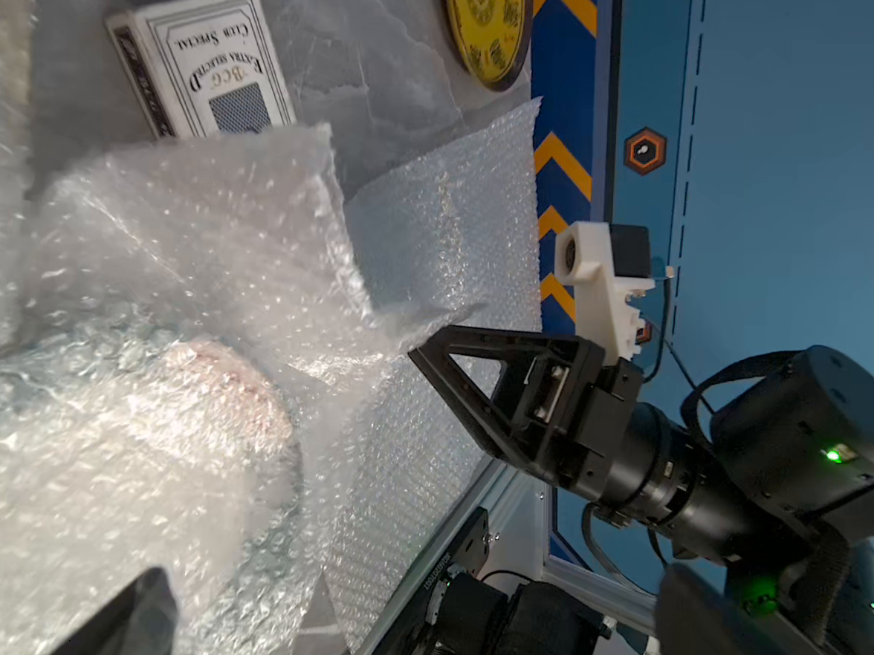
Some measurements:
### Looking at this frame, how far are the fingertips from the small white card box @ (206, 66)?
Roughly 8.1 in.

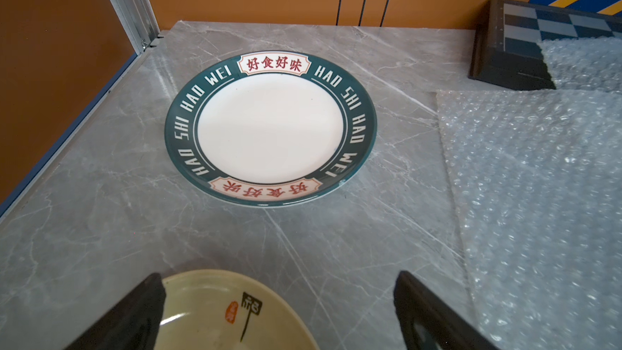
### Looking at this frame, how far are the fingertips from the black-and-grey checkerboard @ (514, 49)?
Roughly 13.7 in.

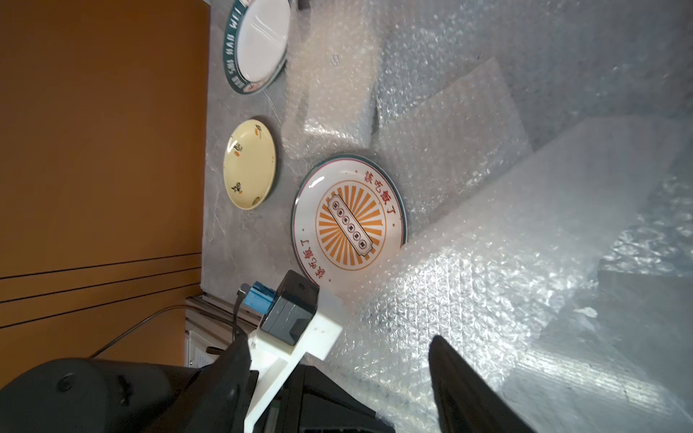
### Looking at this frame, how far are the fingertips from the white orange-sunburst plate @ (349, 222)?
Roughly 9.8 in.

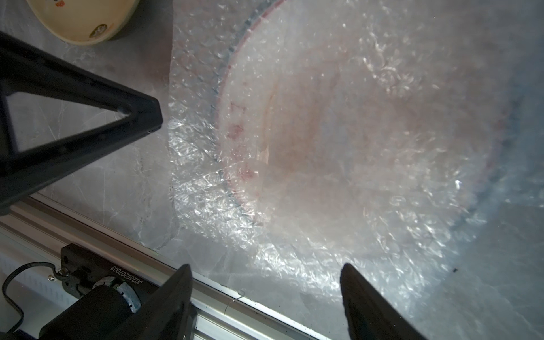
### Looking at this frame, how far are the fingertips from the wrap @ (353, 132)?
Roughly 4.4 in.

